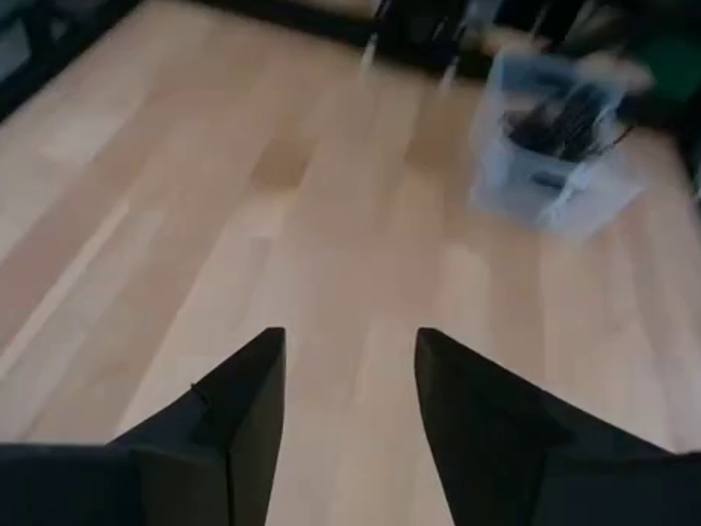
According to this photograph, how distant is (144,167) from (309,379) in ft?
0.852

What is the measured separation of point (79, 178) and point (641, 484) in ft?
1.565

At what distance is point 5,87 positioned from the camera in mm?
463

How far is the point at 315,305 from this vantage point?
39.6cm

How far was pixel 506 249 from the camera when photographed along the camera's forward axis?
0.483m

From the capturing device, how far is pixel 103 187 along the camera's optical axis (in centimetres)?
42.4

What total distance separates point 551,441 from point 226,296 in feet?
1.124

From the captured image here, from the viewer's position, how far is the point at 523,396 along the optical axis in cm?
7.6

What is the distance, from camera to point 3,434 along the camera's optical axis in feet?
0.929

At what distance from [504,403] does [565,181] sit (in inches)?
16.98

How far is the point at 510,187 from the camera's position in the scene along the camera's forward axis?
1.567 feet

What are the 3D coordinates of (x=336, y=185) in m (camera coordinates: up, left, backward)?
(0.077, 0.015, -0.489)

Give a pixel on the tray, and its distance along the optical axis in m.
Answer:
[526,182], 0.470 m

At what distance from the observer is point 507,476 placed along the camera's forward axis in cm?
6.8

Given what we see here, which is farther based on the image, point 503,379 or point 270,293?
point 270,293

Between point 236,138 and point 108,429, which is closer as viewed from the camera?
point 108,429

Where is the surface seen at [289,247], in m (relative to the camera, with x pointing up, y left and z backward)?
(0.013, 0.054, -0.427)

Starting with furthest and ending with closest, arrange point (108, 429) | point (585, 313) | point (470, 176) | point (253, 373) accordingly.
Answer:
1. point (470, 176)
2. point (585, 313)
3. point (108, 429)
4. point (253, 373)
